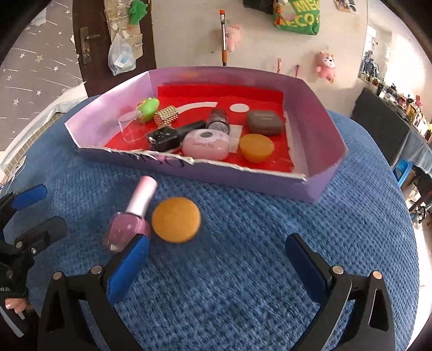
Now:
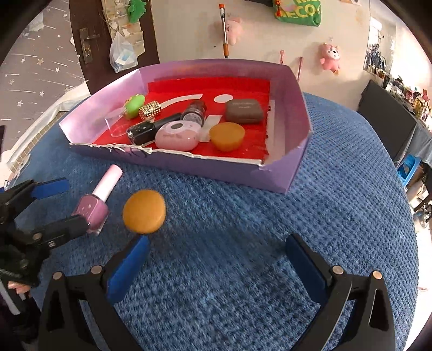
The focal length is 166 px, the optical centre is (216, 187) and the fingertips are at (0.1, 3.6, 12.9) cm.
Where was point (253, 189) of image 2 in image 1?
[286, 200]
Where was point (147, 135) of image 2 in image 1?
[171, 142]
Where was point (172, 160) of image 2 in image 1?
[211, 171]
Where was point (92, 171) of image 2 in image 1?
[105, 178]
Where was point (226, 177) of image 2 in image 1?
[263, 188]
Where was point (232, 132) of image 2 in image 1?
[265, 145]
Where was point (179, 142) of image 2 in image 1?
[211, 152]
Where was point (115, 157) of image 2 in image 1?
[136, 165]
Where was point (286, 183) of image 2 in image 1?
[317, 194]
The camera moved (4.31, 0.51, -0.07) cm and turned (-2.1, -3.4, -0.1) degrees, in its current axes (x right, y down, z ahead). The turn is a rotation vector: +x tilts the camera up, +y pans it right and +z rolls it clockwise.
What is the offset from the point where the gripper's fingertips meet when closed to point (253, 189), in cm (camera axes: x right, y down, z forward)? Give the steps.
Same point in image 1: (286, 200)
Lens distortion: too large to triangulate
Depth ≈ 14.5 cm
Right of the camera = (x − centre x) × depth ÷ focal length = (253 − 216) × 14.5 ÷ 166 = 3.2 cm
Down from the camera = (y − centre y) × depth ÷ focal length = (189 − 187) × 14.5 ÷ 166 = 0.2 cm
Offset = (right, down, depth) − fingertips = (3.2, 0.2, 14.5) − (0.1, 3.6, 12.9) = (3.1, -3.4, 1.6) cm
Between the fingers? no
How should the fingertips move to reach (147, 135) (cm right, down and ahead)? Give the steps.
Same point in image 1: (171, 142)
Lens distortion: too large to triangulate
Depth ≈ 18.2 cm
Right of the camera ≈ -8.3 cm
Down from the camera ≈ -6.3 cm
Offset = (right, down, depth) − fingertips = (-8.3, -6.3, 18.2) − (0.1, 3.6, 12.9) = (-8.4, -9.9, 5.3) cm
Between the fingers? no
